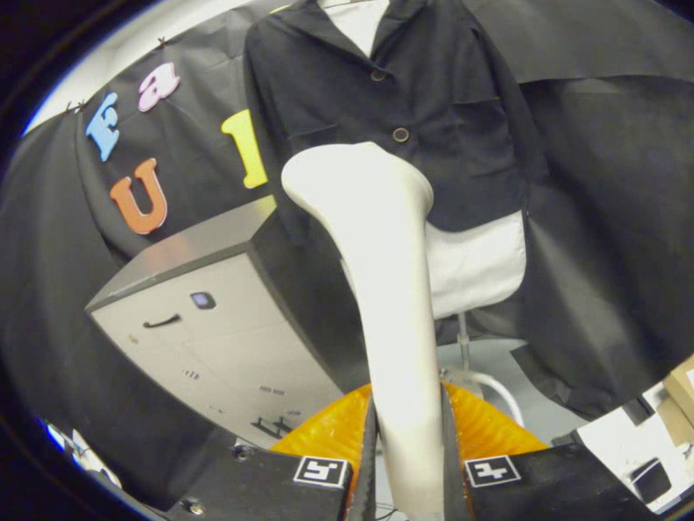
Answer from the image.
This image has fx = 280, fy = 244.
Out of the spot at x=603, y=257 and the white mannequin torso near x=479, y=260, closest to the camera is the white mannequin torso near x=479, y=260.
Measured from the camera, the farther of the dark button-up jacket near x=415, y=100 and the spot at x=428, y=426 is the dark button-up jacket near x=415, y=100.
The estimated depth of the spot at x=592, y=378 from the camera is 655 mm.
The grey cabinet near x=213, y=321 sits 440 mm from the camera.
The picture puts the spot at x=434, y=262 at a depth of 442 mm.
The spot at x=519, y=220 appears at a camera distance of 413 mm.
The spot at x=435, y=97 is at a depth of 342 mm.
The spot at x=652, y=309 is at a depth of 377 mm.
